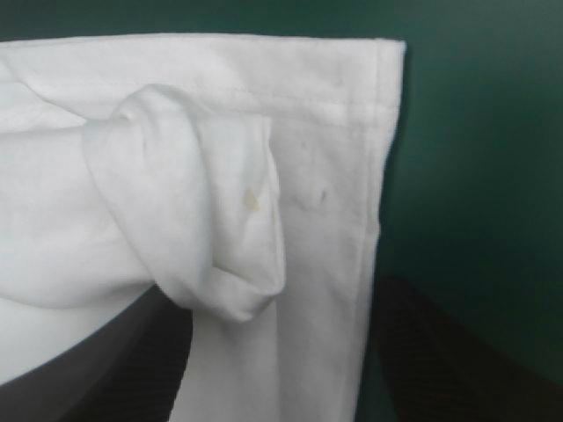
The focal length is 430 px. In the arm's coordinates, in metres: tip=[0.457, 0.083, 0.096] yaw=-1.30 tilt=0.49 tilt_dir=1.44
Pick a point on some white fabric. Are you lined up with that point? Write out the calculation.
White fabric: at (139, 178)
Spot straight below the gripper: (296, 295)
Gap right in the picture ≈ -0.031 m
Gap up in the picture ≈ 0.037 m
Picture right, in the arm's axes = (cos(yaw), sin(yaw)) = (cos(-1.30), sin(-1.30)) = (0.267, -0.964)
Picture up, in the arm's axes = (-sin(yaw), cos(yaw)) = (0.964, 0.267)
Move = gap right × picture right + gap up × picture up = -0.031 × (0.267, -0.964) + 0.037 × (0.964, 0.267) = (0.027, 0.040) m
New position = tip + move = (0.457, 0.083) + (0.027, 0.040) = (0.484, 0.123) m
Distance to move = √(0.027² + 0.040²) = 0.048 m
Lined up (within 0.02 m)? 0.048 ≥ 0.02, so no
